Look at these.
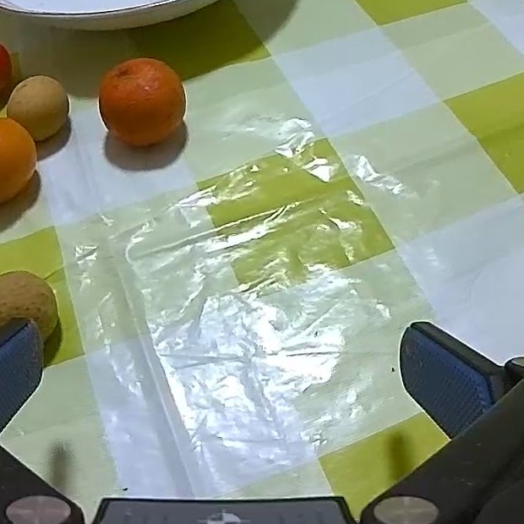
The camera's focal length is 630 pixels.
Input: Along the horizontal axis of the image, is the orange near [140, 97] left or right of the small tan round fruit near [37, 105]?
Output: right
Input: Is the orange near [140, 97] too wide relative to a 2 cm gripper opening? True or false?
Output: true
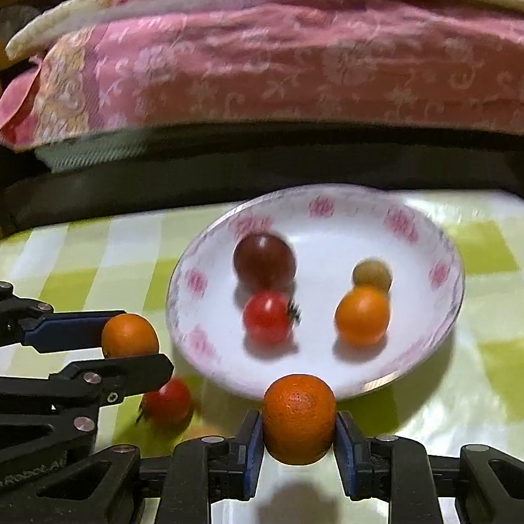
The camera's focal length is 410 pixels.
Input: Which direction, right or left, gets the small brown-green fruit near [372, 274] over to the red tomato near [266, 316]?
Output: left
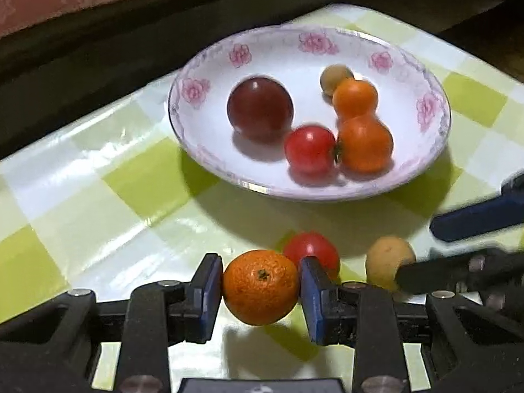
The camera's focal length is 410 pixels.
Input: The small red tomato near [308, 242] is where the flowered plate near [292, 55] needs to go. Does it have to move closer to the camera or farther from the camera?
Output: closer
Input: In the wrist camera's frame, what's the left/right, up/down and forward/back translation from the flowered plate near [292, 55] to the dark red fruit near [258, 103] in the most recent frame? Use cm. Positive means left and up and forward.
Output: [2.7, -5.1, -7.8]
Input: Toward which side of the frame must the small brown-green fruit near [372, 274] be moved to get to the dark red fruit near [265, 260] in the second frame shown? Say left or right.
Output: left
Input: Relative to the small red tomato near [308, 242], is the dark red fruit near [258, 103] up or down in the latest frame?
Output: up
